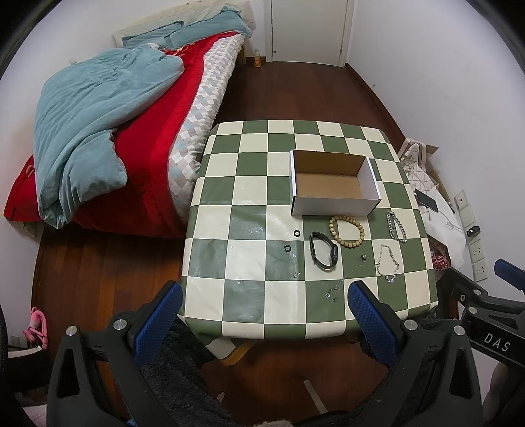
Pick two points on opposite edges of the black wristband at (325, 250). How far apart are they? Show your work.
Real size ~ 5.2 cm
Endpoints: (310, 250), (337, 250)
Apparent size = 337 - 310 = 27 px
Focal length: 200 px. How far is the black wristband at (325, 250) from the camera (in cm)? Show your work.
Depth = focal length * real size / apparent size = 200 * 5.2 / 27 = 38.5 cm
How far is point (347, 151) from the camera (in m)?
0.500
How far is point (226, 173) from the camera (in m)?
0.472
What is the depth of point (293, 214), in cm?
41.5
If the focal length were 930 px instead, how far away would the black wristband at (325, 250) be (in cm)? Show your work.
Depth = focal length * real size / apparent size = 930 * 5.2 / 27 = 179.1 cm
